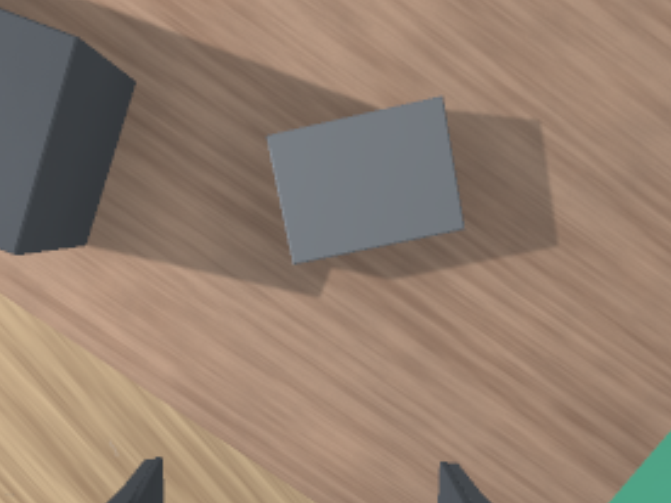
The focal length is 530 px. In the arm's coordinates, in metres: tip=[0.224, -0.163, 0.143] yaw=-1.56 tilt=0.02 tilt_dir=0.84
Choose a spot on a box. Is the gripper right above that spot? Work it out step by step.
Box: at (368, 181)
Going straight down, the gripper lands at: (304, 359)
Error right in the image ≈ 0.026 m
Error up in the image ≈ 0.085 m
Image right, in the arm's axes = (cos(yaw), sin(yaw)) = (cos(-1.56), sin(-1.56)) = (0.011, -1.000)
Image up, in the arm's axes = (-sin(yaw), cos(yaw)) = (1.000, 0.011)
Move = error right × image right + error up × image up = 0.026 × (0.011, -1.000) + 0.085 × (1.000, 0.011) = (0.085, -0.025) m
Target = tip + move = (0.224, -0.163) + (0.085, -0.025) = (0.309, -0.188) m
Length of the move = √(0.085² + (-0.025)²) = 0.089 m
Lined up (within 0.02 m)? 0.089 ≥ 0.02, so no
